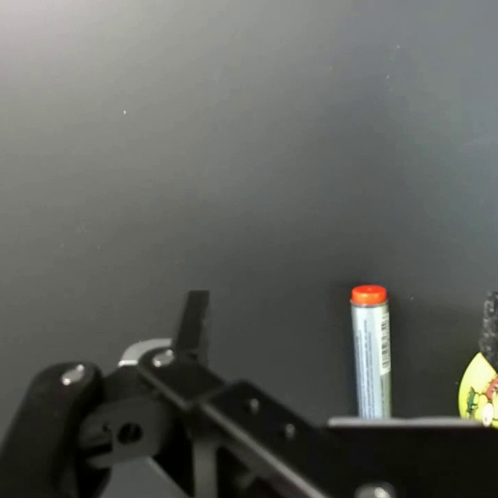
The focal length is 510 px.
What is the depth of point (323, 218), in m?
0.270
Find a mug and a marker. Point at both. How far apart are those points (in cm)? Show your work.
Mug: pixel (490, 404), depth ~ 24.9 cm
Marker: pixel (373, 356), depth ~ 26.5 cm
Offset in the image plane ~ 5.8 cm
Depth offset = 26.5 - 24.9 = 1.6 cm
Total distance = sqrt(offset in the image plane**2 + depth offset**2) = sqrt(5.8**2 + 1.6**2) = 6.0 cm
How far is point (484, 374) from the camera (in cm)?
26.2
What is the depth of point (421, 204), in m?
0.264
